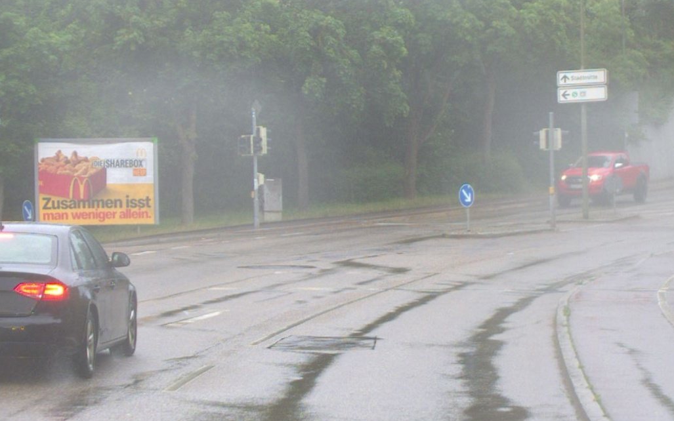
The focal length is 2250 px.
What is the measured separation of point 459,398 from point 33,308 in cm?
367

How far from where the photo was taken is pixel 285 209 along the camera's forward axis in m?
72.6

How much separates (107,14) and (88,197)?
22.0 feet

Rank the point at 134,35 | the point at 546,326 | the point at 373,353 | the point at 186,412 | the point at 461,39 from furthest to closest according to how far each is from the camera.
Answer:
the point at 461,39 → the point at 134,35 → the point at 546,326 → the point at 373,353 → the point at 186,412

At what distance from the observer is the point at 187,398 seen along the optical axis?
18.2m

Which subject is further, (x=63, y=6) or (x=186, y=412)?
(x=63, y=6)

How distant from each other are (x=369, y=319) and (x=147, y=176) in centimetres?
4005

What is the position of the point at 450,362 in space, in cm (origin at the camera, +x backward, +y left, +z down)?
(-2247, -113, 150)

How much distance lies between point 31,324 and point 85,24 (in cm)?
5362

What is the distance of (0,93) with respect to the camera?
185ft

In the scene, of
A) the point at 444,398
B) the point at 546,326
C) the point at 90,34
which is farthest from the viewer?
the point at 90,34

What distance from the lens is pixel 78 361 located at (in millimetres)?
19327

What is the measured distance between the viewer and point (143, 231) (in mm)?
68745

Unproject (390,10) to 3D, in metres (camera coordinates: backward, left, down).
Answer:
(-73.73, -1.73, -6.51)

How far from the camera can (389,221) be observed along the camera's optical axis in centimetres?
7047

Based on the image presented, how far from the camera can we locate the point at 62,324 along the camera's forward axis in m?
19.0

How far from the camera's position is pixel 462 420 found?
16.9m

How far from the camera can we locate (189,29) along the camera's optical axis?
6845cm

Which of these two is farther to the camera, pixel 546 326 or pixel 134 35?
pixel 134 35

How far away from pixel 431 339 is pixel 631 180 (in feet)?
149

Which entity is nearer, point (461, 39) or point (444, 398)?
point (444, 398)

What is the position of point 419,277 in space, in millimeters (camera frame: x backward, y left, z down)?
(-41225, -1520, 1221)

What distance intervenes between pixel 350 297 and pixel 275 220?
113ft
